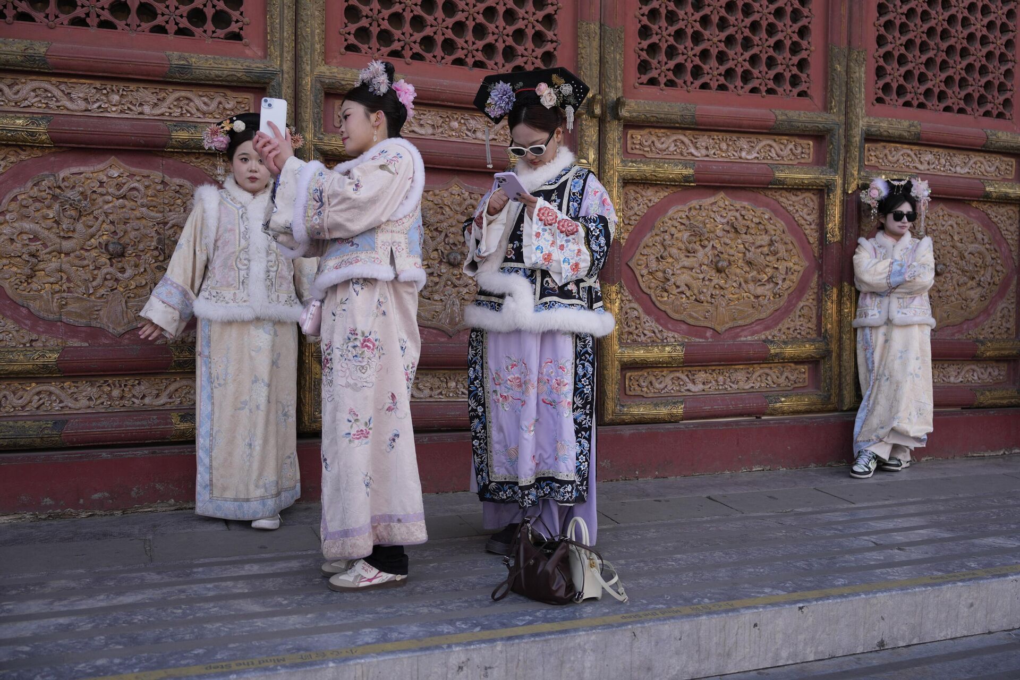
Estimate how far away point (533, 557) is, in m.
2.984
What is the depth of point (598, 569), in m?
3.008
